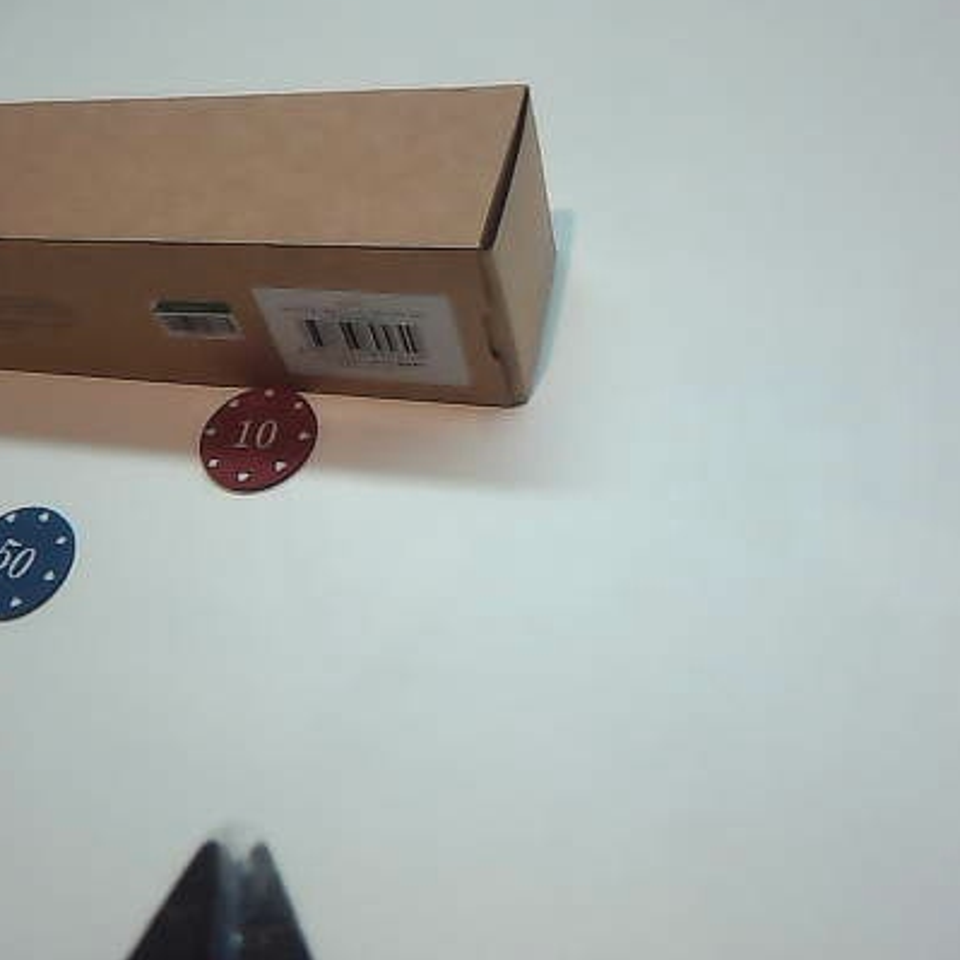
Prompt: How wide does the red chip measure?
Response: approximately 39 millimeters

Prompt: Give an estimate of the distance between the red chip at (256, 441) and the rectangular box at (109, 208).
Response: approximately 84 millimeters

